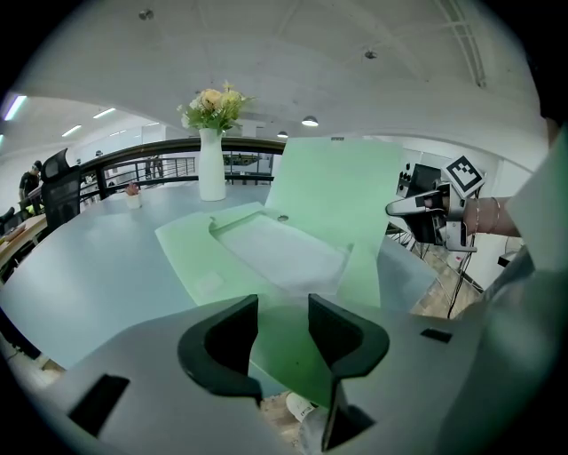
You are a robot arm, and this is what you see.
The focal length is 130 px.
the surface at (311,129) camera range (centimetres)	390
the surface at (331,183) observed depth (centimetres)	29
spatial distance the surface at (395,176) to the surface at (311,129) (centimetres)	498
